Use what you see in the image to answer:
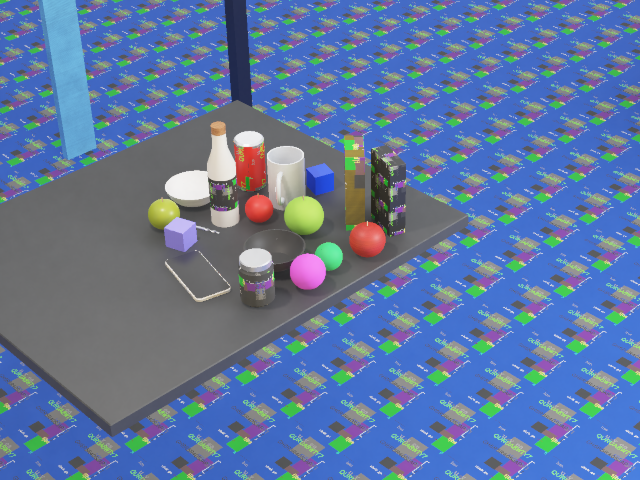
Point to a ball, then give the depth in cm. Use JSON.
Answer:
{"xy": [329, 255], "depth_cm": 245.3}

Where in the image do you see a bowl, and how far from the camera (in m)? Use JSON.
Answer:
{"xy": [278, 245], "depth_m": 2.545}

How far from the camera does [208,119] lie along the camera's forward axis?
119.45 inches

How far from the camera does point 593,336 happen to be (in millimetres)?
3609

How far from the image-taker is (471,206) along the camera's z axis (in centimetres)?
420.9

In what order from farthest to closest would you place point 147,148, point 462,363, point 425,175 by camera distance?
point 425,175
point 462,363
point 147,148

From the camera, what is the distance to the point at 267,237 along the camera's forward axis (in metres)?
2.544

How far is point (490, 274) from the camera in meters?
3.878

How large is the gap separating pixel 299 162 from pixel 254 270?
0.373 m

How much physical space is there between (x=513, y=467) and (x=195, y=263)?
1137mm

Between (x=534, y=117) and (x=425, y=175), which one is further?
(x=534, y=117)

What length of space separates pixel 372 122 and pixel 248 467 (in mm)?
1882

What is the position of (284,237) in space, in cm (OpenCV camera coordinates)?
(-7.3, -0.5, 254.3)

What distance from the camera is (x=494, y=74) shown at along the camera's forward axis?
5031 millimetres

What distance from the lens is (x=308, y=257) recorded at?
2.407 metres

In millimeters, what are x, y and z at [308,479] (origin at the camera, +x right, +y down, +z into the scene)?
(-29, 612, 3156)

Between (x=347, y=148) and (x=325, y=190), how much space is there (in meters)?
0.212

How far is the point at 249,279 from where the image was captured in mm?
2352

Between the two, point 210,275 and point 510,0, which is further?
point 510,0
